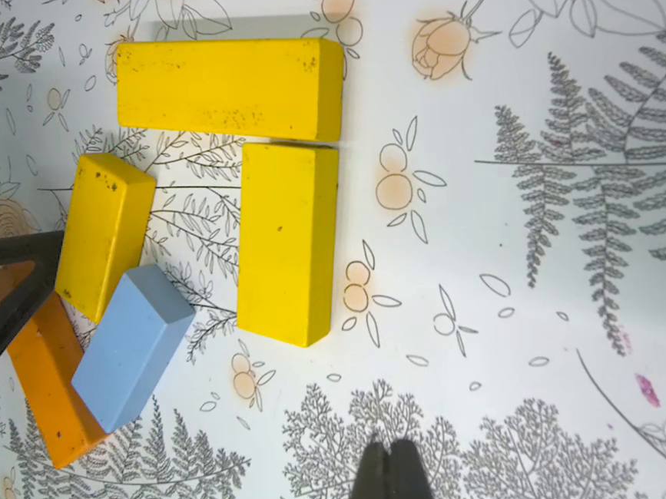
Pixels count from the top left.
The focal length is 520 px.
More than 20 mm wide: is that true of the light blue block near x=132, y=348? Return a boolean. True
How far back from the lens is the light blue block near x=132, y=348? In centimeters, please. Its depth is about 20.1 cm.
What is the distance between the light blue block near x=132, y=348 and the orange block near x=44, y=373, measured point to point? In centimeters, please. approx 6.1 cm
